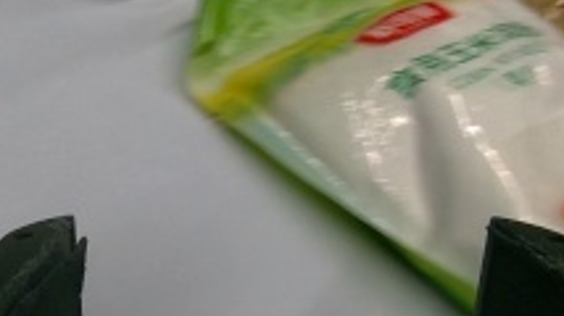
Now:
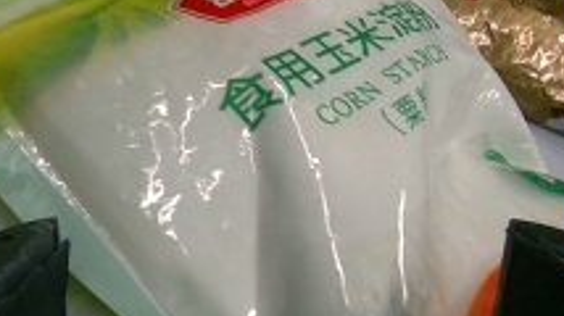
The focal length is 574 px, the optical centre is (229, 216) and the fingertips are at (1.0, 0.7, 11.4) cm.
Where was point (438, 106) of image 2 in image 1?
[540, 75]
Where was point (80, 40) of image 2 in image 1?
[297, 65]
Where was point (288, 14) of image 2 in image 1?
[427, 36]
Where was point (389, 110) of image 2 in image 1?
[502, 78]
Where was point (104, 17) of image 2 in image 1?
[310, 53]
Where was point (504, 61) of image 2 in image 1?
out of view
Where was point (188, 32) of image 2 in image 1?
[363, 53]
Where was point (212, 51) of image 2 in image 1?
[378, 60]
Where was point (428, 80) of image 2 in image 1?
[529, 62]
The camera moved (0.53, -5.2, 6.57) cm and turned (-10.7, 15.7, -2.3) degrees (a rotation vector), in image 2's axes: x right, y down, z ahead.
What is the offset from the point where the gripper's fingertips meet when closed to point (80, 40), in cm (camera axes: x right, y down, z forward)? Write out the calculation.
Match in image 1: (297, 65)
Lens distortion: small
Without the rotation = (297, 65) rotated by (10.7, -15.7, 2.3) degrees = (146, -59)
Disparity in y = -59 - 40 = -99 px
Pixels from centre = -59 - 216 = -275 px
Depth = (focal length * move down - pixels from centre * move ahead) / disparity = (574 * (-5.2) - (-275) * 6.57) / (-99) = (-2984.8 - (-1806.75)) / (-99) = -1178.05 / (-99) = 11.9 cm
Right of the camera = (x - centre x) * depth / focal length = (80 - 229) * 11.9 / 574 = -3.1 cm
Down from the camera = (y - centre y) * depth / focal length = (40 - 216) * 11.9 / 574 = -3.6 cm
Offset = (right, down, depth) - fingertips = (-3.1, -3.6, 11.9) - (1.0, 0.7, 11.4) = (-4.1, -4.3, 0.5) cm
Between the fingers? no
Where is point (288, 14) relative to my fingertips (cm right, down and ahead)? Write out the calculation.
Match in image 1: (427, 36)
Lens distortion: small
Without the rotation = (427, 36) rotated by (10.7, -15.7, 2.3) degrees = (280, -71)
Disparity in y = -71 - 14 = -85 px
Pixels from centre = -71 - 216 = -287 px
Depth = (focal length * move down - pixels from centre * move ahead) / disparity = (574 * (-5.2) - (-287) * 6.57) / (-85) = (-2984.8 - (-1885.59)) / (-85) = -1099.21 / (-85) = 12.9 cm
Right of the camera = (x - centre x) * depth / focal length = (288 - 229) * 12.9 / 574 = 1.3 cm
Down from the camera = (y - centre y) * depth / focal length = (14 - 216) * 12.9 / 574 = -4.5 cm
Offset = (right, down, depth) - fingertips = (1.3, -4.5, 12.9) - (1.0, 0.7, 11.4) = (0.3, -5.2, 1.5) cm
Between the fingers? no
